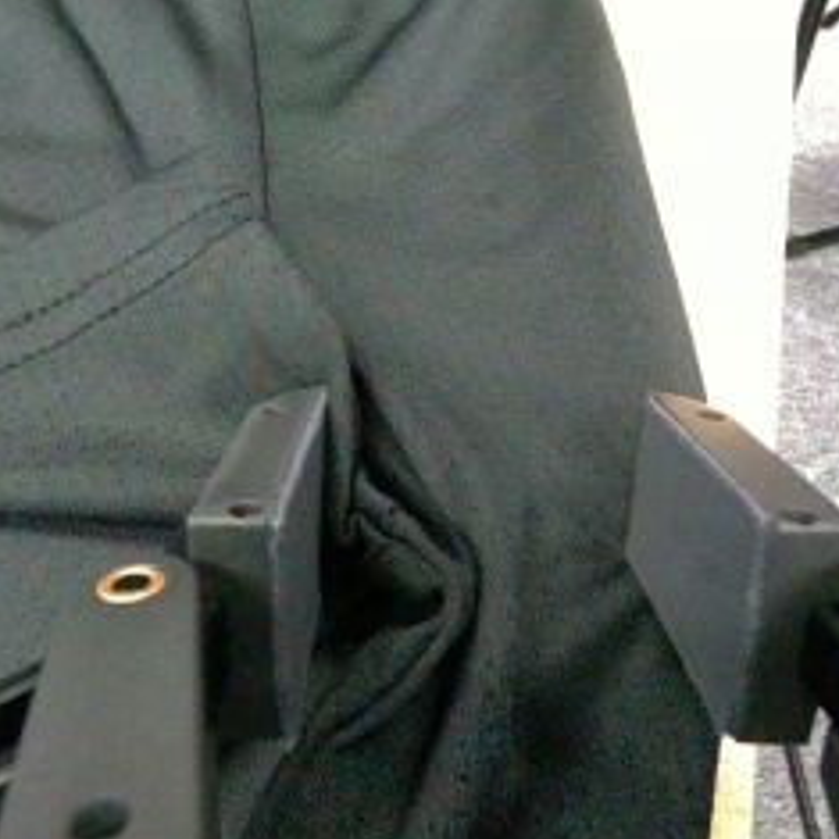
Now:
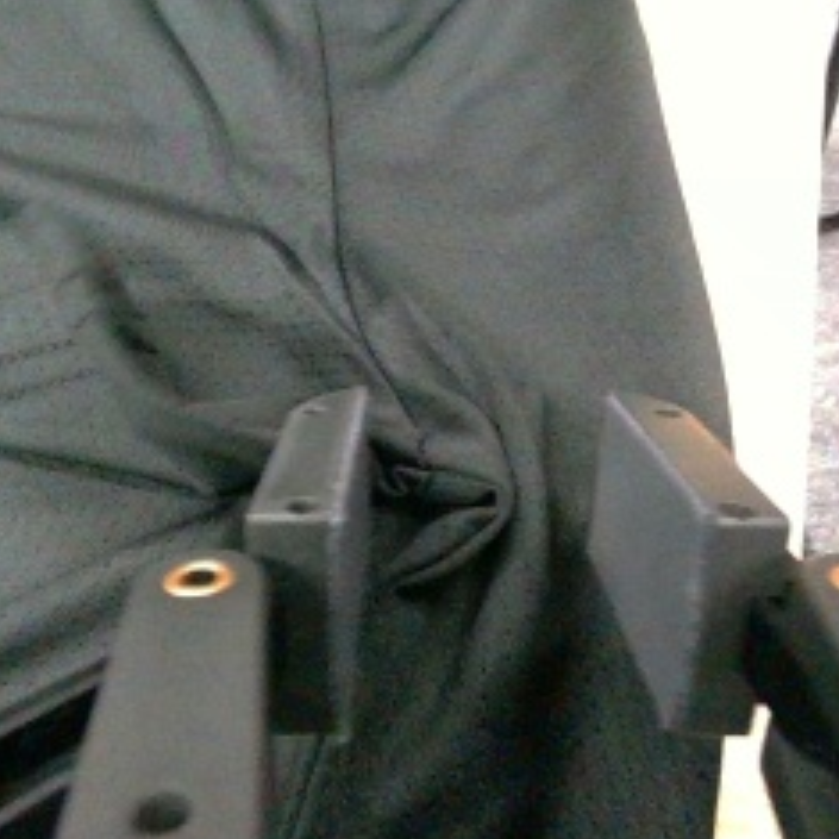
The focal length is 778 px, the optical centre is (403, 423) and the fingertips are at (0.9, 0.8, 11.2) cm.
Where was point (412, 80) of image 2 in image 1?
[359, 103]
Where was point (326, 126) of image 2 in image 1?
[260, 152]
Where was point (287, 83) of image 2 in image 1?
[214, 99]
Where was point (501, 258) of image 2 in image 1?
[468, 307]
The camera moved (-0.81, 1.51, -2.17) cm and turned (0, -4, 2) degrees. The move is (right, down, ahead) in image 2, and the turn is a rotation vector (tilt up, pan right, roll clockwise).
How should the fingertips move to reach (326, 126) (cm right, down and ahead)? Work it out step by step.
Same point in image 1: (260, 152)
Lens distortion: small
Corrected for the turn = (260, 152) rotated by (0, 4, -2) degrees = (306, 159)
Shift in y = 159 − 126 = 33 px
Pixels from centre = 159 − 423 = -264 px
Depth = (focal length × move down − pixels from centre × move ahead) ÷ shift = (778 × 1.51 − (-264) × (-2.17)) ÷ 33 = (1174.78 − 572.88) ÷ 33 = 601.9 ÷ 33 = 18.2 cm
Right of the camera = (x − centre x) × depth ÷ focal length = (326 − 403) × 18.2 ÷ 778 = -1.8 cm
Down from the camera = (y − centre y) × depth ÷ focal length = (126 − 423) × 18.2 ÷ 778 = -6.9 cm
From the fingertips = (right, down, depth) − fingertips = (-1.8, -6.9, 18.2) − (0.9, 0.8, 11.2) = (-2.7, -7.7, 7.0) cm
Between the fingers? no
